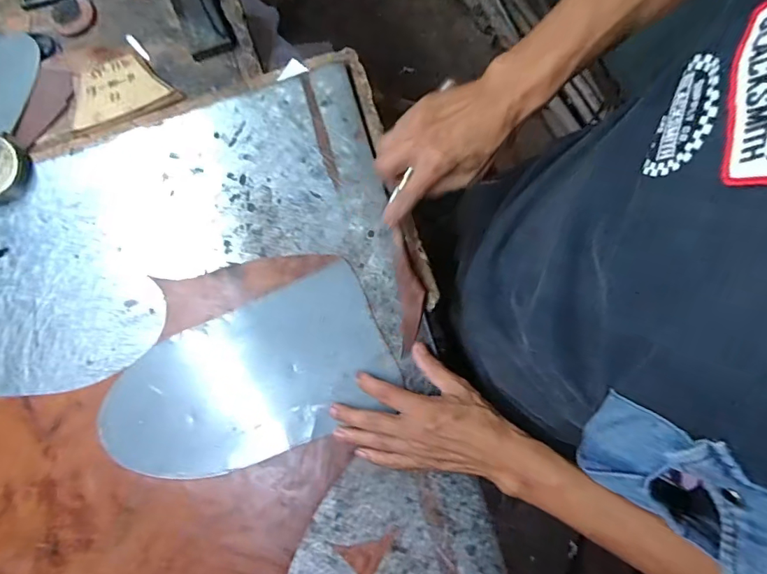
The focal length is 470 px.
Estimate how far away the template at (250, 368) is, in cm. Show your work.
Endpoints: (105, 451), (378, 327)
True span ~ 31.4 cm
Apparent span = sqrt((378 - 105)**2 + (451 - 327)**2) = 300 px
Distance = focal length * true span / apparent span = 470 * 31.4 / 300 = 49.2 cm
